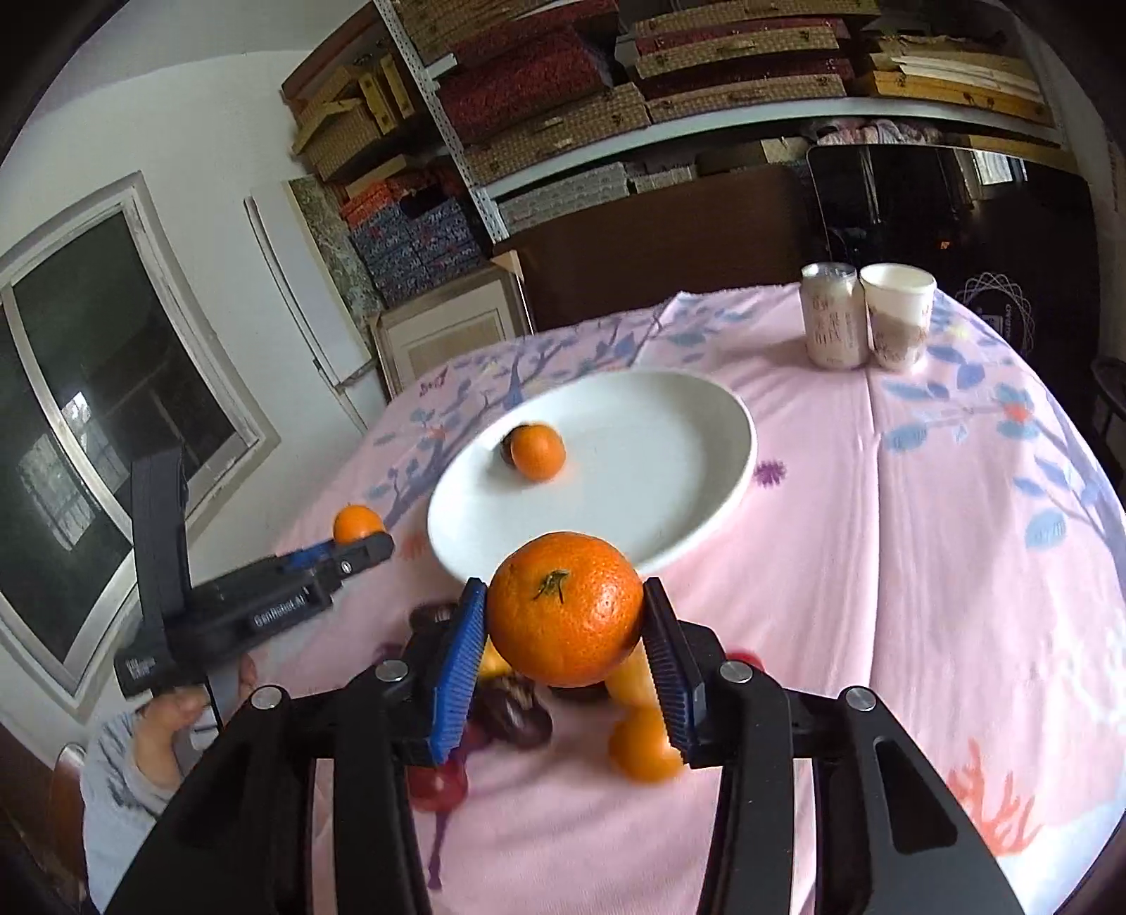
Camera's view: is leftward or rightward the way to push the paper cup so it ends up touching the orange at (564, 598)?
leftward

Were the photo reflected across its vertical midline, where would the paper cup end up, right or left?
left

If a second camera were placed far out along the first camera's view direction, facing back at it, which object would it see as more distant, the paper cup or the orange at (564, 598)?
the orange

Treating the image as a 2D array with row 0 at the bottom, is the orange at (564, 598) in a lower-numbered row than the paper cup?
yes

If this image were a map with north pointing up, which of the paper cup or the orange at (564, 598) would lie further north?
the paper cup

